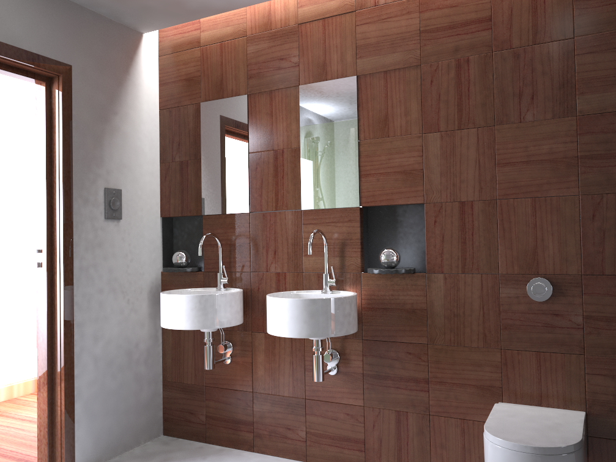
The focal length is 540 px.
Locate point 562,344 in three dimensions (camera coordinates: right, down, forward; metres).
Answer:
(1.03, 0.46, 2.19)

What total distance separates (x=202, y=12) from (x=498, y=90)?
5.13 feet

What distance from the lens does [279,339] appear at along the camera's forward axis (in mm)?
2807

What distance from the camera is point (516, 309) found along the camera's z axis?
2272 mm

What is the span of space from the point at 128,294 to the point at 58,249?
485mm

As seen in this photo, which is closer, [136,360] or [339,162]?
[339,162]

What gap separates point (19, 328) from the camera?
4082 millimetres

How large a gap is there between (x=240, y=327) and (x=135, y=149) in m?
1.15

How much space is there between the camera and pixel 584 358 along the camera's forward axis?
2152mm

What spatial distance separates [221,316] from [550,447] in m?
1.51

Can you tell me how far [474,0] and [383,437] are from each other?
79.4 inches

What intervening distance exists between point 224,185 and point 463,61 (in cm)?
138

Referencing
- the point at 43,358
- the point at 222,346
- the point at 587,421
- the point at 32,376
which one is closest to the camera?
the point at 587,421

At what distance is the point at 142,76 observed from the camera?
310 cm

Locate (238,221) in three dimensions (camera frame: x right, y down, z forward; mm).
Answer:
(-377, -53, 2936)

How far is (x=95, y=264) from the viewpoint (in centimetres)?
277

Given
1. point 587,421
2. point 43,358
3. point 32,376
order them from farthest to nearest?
point 32,376 → point 43,358 → point 587,421

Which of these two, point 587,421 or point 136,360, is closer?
point 587,421

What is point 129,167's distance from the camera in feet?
9.82

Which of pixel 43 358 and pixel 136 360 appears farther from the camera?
pixel 136 360

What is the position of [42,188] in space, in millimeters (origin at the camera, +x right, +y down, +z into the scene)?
(-1284, -204, 2628)

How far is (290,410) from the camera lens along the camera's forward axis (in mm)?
2773

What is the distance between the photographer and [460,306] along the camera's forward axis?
7.82 feet
